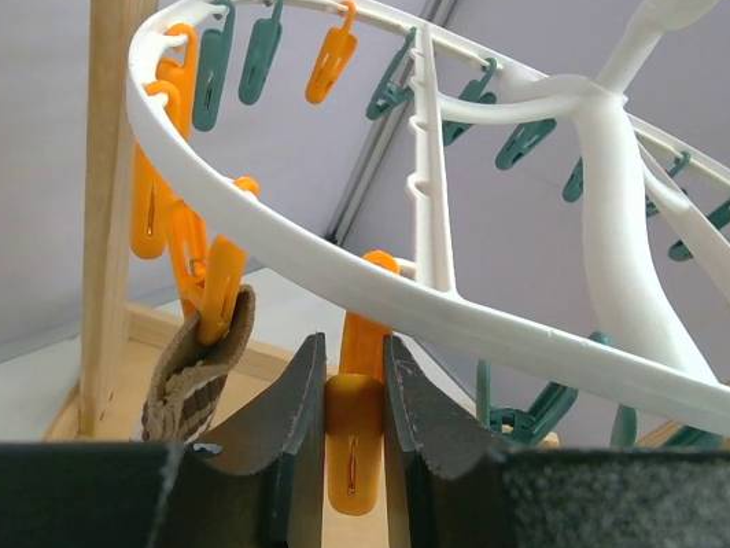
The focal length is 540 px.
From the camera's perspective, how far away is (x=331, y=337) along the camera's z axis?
762mm

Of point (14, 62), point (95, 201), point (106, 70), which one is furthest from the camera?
point (14, 62)

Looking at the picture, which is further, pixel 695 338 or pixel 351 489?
pixel 695 338

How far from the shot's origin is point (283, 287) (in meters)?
0.793

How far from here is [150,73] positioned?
0.595ft

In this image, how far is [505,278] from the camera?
2.500 ft

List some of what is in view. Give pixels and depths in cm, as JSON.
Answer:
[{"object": "upright post", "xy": [111, 223], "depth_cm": 35.6}, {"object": "orange clothespin", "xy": [354, 449], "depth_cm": 13.6}]

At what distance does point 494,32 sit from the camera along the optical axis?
0.689 metres

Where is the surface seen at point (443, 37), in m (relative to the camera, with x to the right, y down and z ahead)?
(0.045, -0.136, 0.312)

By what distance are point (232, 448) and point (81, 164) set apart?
0.511m

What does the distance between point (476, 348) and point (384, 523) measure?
49.7 centimetres

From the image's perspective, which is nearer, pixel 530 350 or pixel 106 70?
pixel 530 350

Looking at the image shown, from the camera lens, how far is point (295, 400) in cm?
9.6

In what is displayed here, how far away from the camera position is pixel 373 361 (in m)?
0.144

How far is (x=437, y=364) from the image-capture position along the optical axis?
0.811 meters

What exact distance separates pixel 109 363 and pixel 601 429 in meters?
0.616

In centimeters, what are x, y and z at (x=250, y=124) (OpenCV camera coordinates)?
(-13.3, -17.3, 62.7)

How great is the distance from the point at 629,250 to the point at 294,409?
0.168 meters
